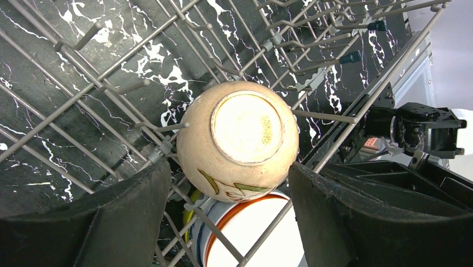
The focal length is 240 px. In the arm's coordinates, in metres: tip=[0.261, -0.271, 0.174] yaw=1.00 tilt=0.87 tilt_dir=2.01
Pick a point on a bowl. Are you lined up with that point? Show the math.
Bowl: at (237, 144)
Spot straight below the gripper: (199, 151)
Error right in the picture ~ 0.023 m
Error up in the picture ~ 0.005 m
Picture right, in the arm's axes = (cos(yaw), sin(yaw)) = (cos(1.00), sin(1.00)) = (0.540, 0.841)
Picture up, in the arm's axes = (-sin(yaw), cos(yaw)) = (-0.841, 0.540)
Move = error right * picture right + error up * picture up = 0.023 * (0.540, 0.841) + 0.005 * (-0.841, 0.540) = (0.008, 0.022) m
New position = tip + move = (0.261, -0.271) + (0.008, 0.022) = (0.269, -0.249) m
Length of the move = sqrt(0.008**2 + 0.022**2) = 0.023 m
Lined up (within 0.02 m)? 0.023 >= 0.02, so no
